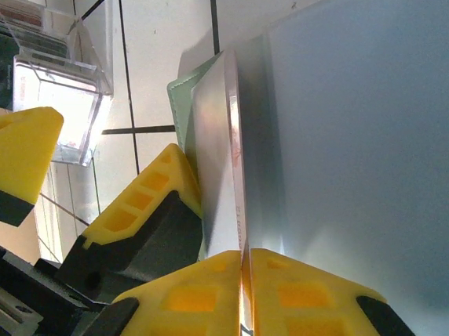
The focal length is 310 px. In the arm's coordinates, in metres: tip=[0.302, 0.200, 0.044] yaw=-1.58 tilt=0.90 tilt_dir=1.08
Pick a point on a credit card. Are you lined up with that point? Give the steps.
Credit card: at (235, 140)
Spot straight below the gripper: (310, 236)
Gap right in the picture: about -0.018 m
Gap up in the picture: about 0.036 m
Picture right, in the arm's axes = (cos(yaw), sin(yaw)) = (cos(-1.58), sin(-1.58)) = (-0.009, -1.000)
Picture up, in the arm's axes = (-sin(yaw), cos(yaw)) = (1.000, -0.009)
Move = gap right * picture right + gap up * picture up = -0.018 * (-0.009, -1.000) + 0.036 * (1.000, -0.009) = (0.036, 0.018) m
Goal = tip + move = (0.302, 0.200) + (0.036, 0.018) = (0.338, 0.218) m
Distance to move = sqrt(0.036^2 + 0.018^2) = 0.040 m
Lined up (within 0.02 m)? 0.040 >= 0.02, so no
